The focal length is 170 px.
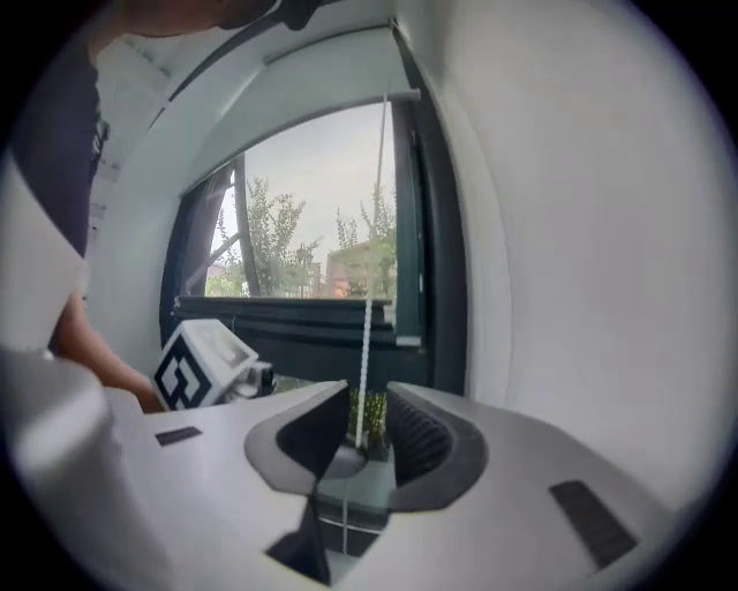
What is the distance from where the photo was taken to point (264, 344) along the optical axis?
28.2cm

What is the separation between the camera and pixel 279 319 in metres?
0.27

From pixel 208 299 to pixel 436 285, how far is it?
0.47 m

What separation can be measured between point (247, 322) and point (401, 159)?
39.4 centimetres

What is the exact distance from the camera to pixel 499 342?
0.11m

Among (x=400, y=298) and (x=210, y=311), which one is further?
(x=210, y=311)

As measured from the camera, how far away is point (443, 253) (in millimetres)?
189

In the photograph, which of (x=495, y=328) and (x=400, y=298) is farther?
(x=400, y=298)

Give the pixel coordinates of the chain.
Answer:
(369, 290)

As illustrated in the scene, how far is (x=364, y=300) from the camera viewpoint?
0.812 ft

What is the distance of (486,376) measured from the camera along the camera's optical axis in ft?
0.42

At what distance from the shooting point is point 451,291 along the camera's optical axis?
183mm

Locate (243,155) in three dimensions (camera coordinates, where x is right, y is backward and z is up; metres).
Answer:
(-0.539, -0.518, 0.599)

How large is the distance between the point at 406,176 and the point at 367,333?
251 mm

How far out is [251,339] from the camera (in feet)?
0.94

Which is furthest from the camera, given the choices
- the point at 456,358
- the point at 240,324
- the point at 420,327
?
the point at 240,324

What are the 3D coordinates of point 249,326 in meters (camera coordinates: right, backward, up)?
(-0.218, -0.274, -0.054)

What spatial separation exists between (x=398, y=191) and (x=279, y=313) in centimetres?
27.3
